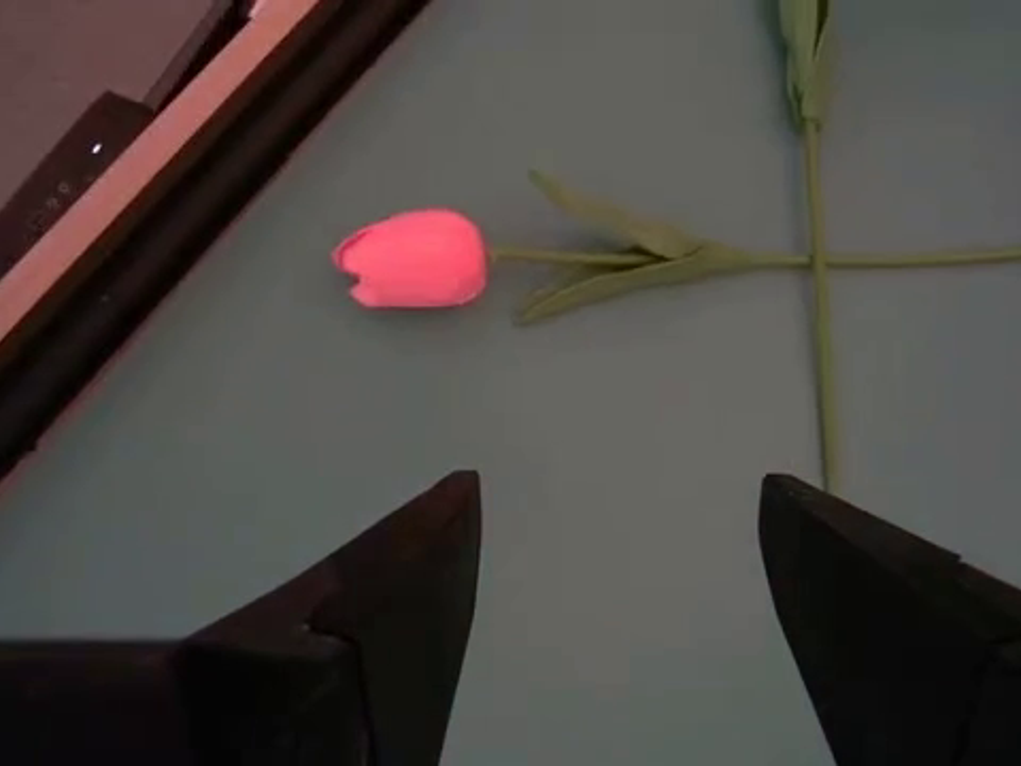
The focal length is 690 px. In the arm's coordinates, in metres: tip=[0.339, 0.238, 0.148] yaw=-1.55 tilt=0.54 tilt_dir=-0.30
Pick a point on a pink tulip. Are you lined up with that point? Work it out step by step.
Pink tulip: at (415, 262)
Going straight down, the gripper lands at: (520, 505)
Gap right in the image ≈ -0.039 m
Gap up in the image ≈ 0.081 m
Image right, in the arm's axes = (cos(yaw), sin(yaw)) = (cos(-1.55), sin(-1.55)) = (0.021, -1.000)
Image up, in the arm's axes = (-sin(yaw), cos(yaw)) = (1.000, 0.021)
Move = gap right × image right + gap up × image up = -0.039 × (0.021, -1.000) + 0.081 × (1.000, 0.021) = (0.080, 0.041) m
New position = tip + move = (0.339, 0.238) + (0.080, 0.041) = (0.419, 0.279) m
Length of the move = √(0.080² + 0.041²) = 0.090 m
Lined up (within 0.02 m)? 0.090 ≥ 0.02, so no
